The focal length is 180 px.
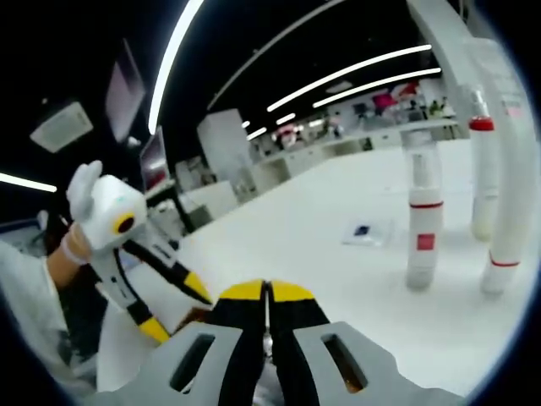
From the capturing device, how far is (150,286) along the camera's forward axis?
0.282m

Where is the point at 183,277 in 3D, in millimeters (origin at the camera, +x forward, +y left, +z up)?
(186, 102, -90)

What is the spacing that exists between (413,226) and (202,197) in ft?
6.605

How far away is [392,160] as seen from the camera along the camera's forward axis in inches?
20.14

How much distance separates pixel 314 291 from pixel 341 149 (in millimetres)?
2987

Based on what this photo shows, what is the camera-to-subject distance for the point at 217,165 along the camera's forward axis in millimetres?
4096

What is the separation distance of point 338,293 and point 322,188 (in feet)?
1.273

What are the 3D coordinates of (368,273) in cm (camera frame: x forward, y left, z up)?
(15.8, -10.6, -7.6)

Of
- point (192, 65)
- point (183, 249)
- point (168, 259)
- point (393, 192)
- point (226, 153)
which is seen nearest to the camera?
point (168, 259)

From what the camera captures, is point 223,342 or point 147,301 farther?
point 147,301

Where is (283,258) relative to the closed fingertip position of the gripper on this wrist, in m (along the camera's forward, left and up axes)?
(0.123, -0.010, -0.026)

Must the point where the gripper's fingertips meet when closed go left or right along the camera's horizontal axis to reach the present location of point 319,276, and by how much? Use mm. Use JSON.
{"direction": "right", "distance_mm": 46}

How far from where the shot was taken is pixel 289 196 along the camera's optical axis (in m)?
0.553

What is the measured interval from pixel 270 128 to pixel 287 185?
4.673m

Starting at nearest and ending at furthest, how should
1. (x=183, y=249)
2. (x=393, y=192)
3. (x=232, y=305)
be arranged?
1. (x=232, y=305)
2. (x=393, y=192)
3. (x=183, y=249)

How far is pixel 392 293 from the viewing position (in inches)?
4.69

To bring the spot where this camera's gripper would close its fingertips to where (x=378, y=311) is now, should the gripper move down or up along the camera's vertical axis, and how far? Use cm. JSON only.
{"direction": "down", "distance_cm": 3.8}

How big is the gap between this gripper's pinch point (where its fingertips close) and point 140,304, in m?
0.154

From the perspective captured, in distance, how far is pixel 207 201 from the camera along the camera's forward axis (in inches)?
76.86

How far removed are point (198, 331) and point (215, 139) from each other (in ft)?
14.527

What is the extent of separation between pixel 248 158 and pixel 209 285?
13.943 ft

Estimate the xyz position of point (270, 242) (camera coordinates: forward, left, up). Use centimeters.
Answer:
(31.5, -0.2, -7.2)

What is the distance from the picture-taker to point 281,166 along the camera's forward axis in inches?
143.73

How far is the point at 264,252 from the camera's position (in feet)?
0.945

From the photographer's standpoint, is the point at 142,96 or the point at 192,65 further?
the point at 192,65

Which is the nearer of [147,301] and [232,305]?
[232,305]

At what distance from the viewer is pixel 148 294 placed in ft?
0.829
